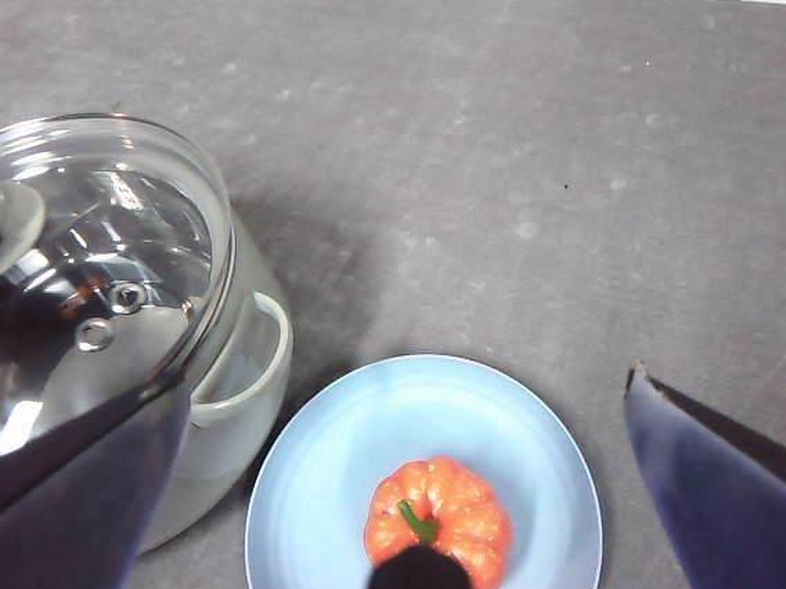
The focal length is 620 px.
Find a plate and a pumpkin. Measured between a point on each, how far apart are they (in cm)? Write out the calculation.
Plate: pixel (331, 461), depth ≈ 39.5 cm
Pumpkin: pixel (440, 517), depth ≈ 31.8 cm
Offset in the image plane ≈ 6.5 cm
Depth offset = 39.5 - 31.8 = 7.7 cm
Straight-line distance = sqrt(offset in the image plane^2 + depth offset^2) = sqrt(6.5^2 + 7.7^2) = 10.1 cm
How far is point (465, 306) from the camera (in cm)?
45.4
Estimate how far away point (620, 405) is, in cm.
39.9
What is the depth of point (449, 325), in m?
0.446
